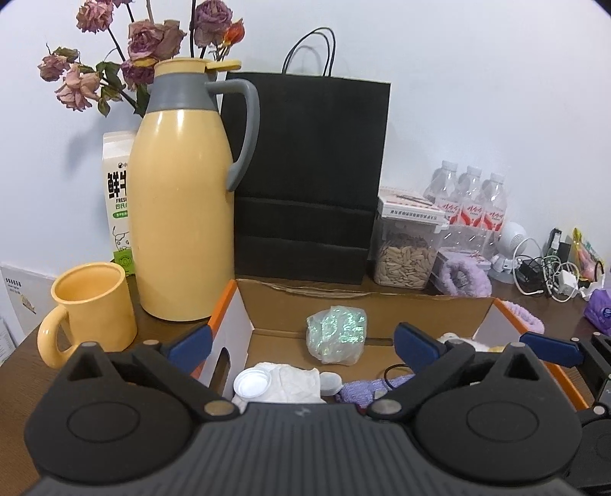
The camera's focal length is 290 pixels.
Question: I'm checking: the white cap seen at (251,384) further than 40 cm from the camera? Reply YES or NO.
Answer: NO

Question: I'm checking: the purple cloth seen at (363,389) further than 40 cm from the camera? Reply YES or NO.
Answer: NO

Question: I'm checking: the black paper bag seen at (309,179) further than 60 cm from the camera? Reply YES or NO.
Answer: NO

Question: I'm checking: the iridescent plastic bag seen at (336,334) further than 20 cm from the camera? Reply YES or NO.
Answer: YES

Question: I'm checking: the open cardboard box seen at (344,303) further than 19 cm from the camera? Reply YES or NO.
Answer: YES

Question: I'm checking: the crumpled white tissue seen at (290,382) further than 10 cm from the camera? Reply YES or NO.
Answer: YES

